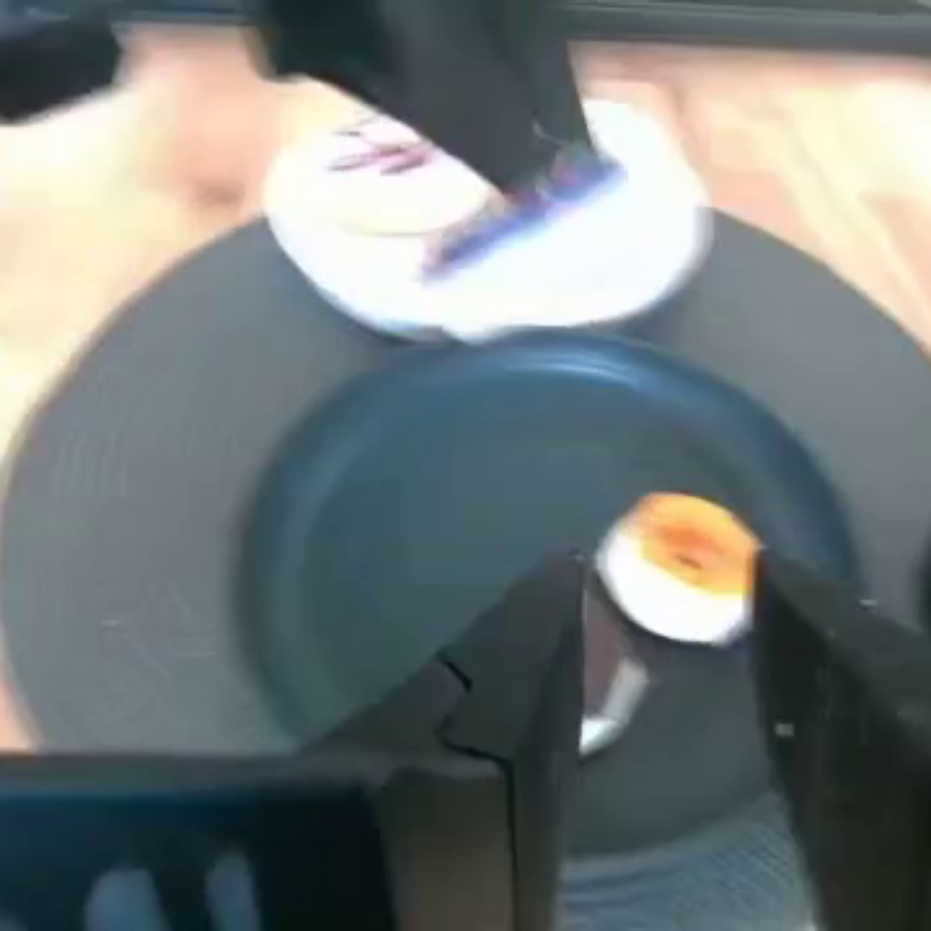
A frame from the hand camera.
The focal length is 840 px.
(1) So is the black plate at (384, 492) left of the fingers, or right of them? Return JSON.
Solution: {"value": "left"}
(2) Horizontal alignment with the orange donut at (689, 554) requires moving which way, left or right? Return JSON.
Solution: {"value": "right"}
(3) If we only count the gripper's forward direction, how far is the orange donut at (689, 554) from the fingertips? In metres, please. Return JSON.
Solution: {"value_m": 0.142}
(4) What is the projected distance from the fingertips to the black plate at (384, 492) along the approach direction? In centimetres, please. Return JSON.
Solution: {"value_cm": 17.2}
